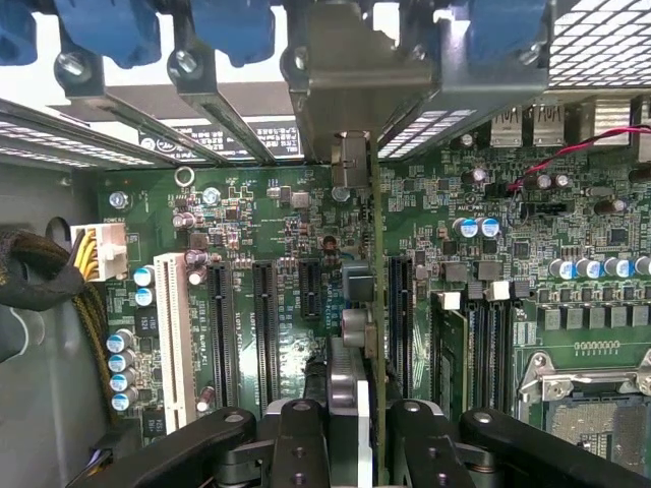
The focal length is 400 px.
Between the green motherboard seen at (275, 219) and the gpu seen at (351, 102), the one more in the foreground is the gpu.
Between the spot at pixel (394, 293) and the spot at pixel (202, 453), the one more in the foreground is the spot at pixel (202, 453).
The camera sees the spot at pixel (400, 253) at a depth of 18 centimeters.
The CPU socket seen at (590, 397) lies at roughly 19 centimeters from the camera.
